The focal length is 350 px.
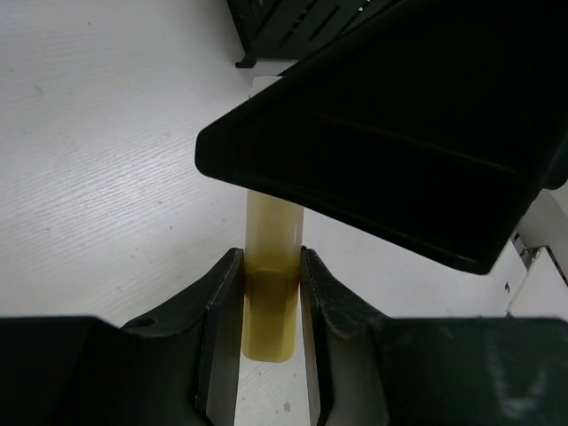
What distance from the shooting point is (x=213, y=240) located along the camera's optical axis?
304 millimetres

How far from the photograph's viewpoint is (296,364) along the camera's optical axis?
31.6 cm

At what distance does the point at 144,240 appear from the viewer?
0.899ft

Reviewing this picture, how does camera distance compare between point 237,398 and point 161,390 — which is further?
point 237,398

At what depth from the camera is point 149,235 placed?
0.910ft

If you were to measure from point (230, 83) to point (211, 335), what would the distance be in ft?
1.06

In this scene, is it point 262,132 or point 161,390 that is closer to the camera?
point 161,390

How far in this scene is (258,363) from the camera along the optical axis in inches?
11.72

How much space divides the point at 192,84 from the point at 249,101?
27.2 centimetres

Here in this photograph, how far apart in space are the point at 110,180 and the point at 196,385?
0.810 ft

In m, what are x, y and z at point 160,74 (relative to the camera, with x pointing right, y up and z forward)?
(-0.116, 0.131, 0.317)

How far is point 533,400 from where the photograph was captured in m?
0.03

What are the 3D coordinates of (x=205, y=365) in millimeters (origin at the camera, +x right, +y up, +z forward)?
(-17, -31, 72)

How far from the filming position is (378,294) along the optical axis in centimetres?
38.9

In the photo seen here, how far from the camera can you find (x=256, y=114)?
91 mm

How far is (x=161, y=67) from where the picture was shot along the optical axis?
31.9cm

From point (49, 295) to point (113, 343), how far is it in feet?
0.79

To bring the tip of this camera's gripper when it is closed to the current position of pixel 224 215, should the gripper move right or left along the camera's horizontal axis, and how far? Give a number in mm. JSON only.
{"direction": "left", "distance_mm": 51}

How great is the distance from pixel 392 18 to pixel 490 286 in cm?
53.1

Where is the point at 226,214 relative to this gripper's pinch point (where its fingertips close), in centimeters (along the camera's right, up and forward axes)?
(-4.9, 2.0, 16.8)

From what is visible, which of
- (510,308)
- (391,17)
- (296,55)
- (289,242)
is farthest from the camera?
(510,308)

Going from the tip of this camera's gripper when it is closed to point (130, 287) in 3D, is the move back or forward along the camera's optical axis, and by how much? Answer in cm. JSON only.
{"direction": "forward", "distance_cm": 11.1}

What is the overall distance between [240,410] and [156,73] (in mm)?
302

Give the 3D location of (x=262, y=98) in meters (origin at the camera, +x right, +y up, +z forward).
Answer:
(-0.006, 0.031, 0.089)

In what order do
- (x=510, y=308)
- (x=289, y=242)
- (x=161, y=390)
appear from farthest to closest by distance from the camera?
(x=510, y=308), (x=289, y=242), (x=161, y=390)

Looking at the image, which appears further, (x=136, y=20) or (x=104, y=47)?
(x=136, y=20)

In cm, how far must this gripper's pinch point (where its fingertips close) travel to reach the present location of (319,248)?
21.6
